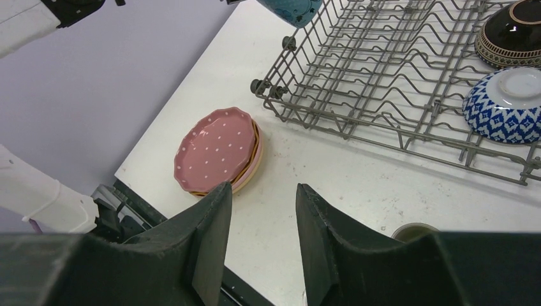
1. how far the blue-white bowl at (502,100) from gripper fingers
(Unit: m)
0.383 metres, roughly.
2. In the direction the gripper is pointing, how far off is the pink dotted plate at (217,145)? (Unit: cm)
29.8 centimetres.
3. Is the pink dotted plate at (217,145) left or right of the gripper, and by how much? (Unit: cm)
My estimate is 10.2 centimetres to the left.
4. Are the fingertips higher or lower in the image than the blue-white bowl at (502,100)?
In the image, the fingertips appear lower than the blue-white bowl at (502,100).
